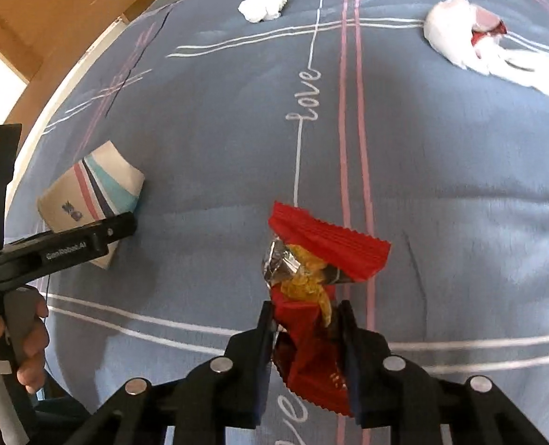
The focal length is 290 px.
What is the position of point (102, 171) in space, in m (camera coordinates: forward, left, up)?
(0.206, 0.143, 0.043)

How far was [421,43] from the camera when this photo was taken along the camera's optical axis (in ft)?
0.689

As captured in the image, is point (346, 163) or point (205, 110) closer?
point (346, 163)

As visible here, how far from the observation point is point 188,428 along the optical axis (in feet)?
0.163

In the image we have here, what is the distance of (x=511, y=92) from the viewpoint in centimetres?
16.3

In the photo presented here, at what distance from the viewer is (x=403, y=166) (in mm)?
171

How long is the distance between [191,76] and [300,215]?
257mm

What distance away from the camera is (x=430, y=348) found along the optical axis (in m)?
0.127

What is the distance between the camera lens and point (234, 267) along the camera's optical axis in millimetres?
181

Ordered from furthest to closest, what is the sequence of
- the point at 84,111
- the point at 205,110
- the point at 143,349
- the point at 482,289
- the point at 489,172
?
the point at 84,111
the point at 205,110
the point at 143,349
the point at 489,172
the point at 482,289

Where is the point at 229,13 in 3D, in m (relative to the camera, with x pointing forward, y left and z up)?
(0.335, 0.075, 0.302)

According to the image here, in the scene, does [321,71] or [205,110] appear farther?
[205,110]

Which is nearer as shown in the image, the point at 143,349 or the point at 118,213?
the point at 143,349

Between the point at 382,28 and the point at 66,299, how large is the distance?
16.46 inches

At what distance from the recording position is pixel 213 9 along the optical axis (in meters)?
0.364

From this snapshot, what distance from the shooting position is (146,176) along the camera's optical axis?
243mm

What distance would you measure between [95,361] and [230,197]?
0.609ft

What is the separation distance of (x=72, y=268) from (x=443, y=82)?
380 millimetres

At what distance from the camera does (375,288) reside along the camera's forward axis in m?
0.150

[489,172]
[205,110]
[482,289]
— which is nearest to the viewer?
[482,289]

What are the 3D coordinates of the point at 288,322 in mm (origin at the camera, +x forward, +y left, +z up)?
(99, -5, -36)

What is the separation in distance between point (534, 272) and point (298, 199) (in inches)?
6.28

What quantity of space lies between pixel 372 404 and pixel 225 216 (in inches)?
6.29
